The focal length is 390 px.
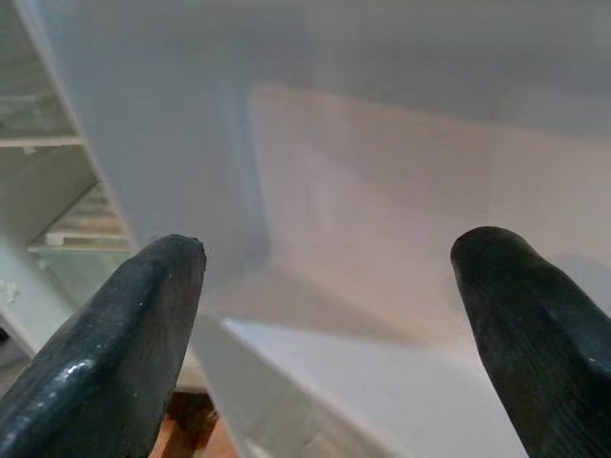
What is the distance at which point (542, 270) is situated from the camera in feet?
0.242

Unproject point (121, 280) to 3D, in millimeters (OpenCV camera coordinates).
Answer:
(-33, 10, 69)

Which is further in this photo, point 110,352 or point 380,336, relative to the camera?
point 380,336

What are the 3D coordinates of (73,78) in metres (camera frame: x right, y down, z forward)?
(-0.104, -0.067, 0.173)

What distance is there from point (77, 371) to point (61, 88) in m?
0.166

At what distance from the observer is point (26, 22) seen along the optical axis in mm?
158

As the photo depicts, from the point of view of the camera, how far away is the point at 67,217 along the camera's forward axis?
2.015ft

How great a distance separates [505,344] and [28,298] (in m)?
0.707

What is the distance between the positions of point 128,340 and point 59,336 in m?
0.010

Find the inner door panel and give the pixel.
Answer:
(382, 191)

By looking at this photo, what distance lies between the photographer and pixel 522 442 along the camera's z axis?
0.072m

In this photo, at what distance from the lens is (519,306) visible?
0.072 meters

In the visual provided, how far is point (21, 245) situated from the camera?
1.908 ft

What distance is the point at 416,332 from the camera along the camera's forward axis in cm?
21.3

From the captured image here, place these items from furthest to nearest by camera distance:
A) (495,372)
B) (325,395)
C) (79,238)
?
(79,238) > (325,395) > (495,372)

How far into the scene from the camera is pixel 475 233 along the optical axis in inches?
3.74

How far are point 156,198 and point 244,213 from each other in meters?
0.058

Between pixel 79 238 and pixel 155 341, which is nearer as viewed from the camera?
pixel 155 341
